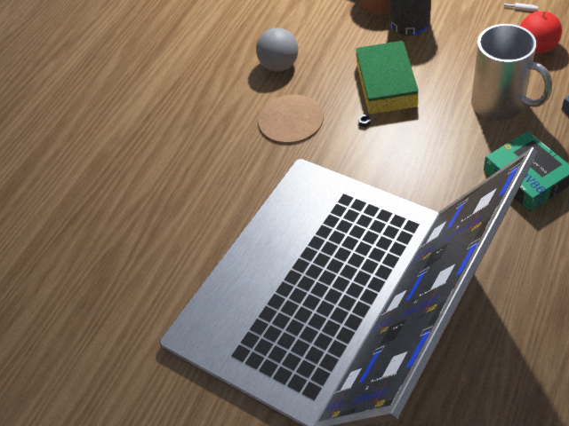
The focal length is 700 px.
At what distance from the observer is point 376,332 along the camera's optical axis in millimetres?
767

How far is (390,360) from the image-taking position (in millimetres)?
657

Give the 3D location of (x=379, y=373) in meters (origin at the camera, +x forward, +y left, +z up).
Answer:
(0.663, -0.090, -0.153)

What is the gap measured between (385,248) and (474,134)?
235 millimetres

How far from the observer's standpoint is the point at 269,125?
3.369 ft

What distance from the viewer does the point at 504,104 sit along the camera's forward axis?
0.954m

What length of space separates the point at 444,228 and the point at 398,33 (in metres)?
0.433

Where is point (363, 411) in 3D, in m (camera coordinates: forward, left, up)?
(0.632, -0.071, -0.180)

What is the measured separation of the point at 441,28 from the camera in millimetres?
1111

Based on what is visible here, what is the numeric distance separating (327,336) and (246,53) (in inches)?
20.88

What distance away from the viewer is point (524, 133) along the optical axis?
923 mm

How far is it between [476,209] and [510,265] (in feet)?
0.465

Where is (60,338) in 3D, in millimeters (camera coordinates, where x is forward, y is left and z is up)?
(865, 272, -153)

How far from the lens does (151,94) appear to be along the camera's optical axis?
1.105 m

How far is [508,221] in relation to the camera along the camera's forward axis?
87.9 centimetres

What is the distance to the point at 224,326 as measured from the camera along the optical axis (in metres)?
0.831

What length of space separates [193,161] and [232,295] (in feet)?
0.800
